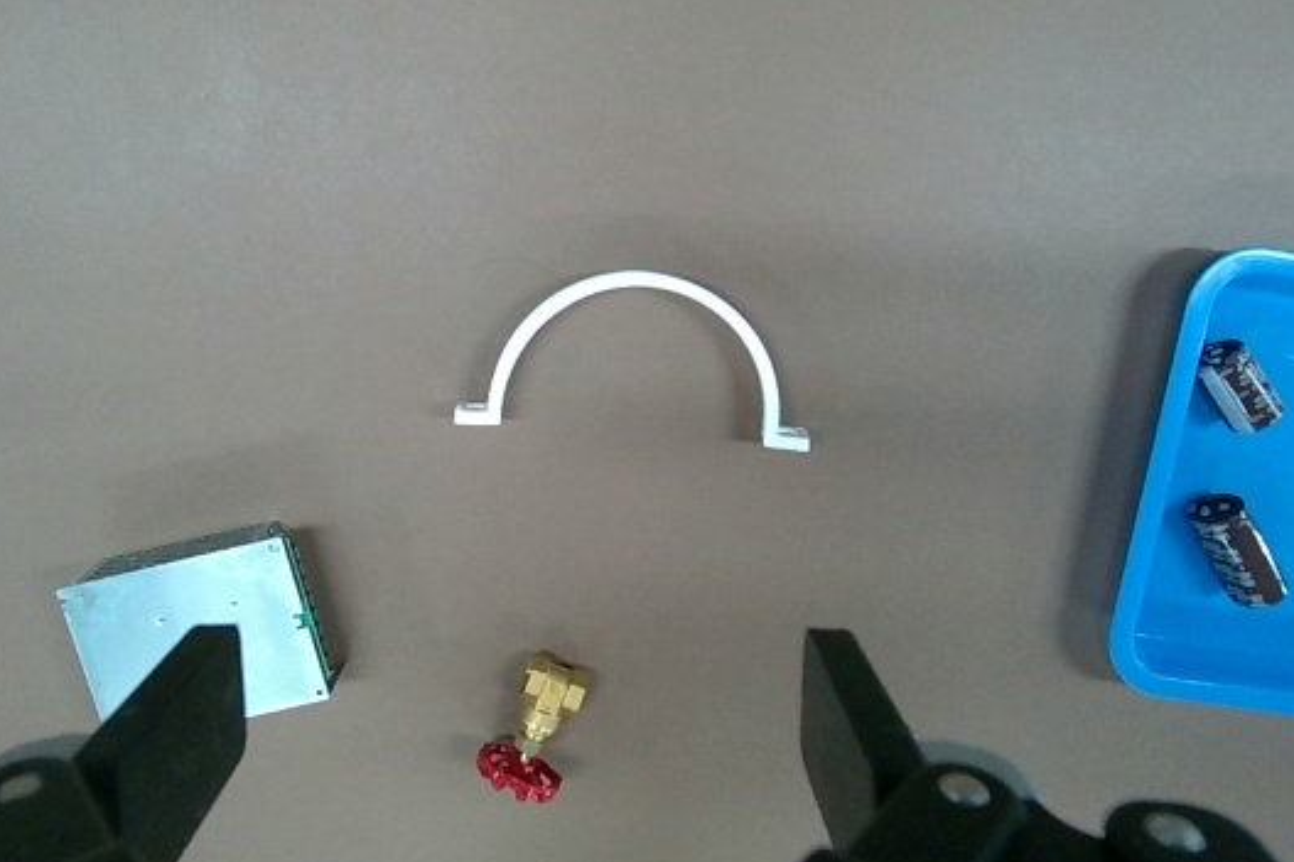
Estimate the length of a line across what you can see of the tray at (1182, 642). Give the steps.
True span ≈ 26.4 cm
Edges: (1235, 254), (1235, 706)
Span in pixels = 706 - 254 = 452 px
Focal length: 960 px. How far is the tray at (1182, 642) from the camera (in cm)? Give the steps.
Distance from the camera = focal length × true span / span in pixels = 960 × 26.4 / 452 = 56.1 cm
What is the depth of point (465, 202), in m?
0.533
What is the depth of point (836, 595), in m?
0.566
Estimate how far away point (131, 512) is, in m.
0.552
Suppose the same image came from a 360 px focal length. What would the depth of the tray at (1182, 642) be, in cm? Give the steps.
Distance from the camera = focal length × true span / span in pixels = 360 × 26.4 / 452 = 21.0 cm
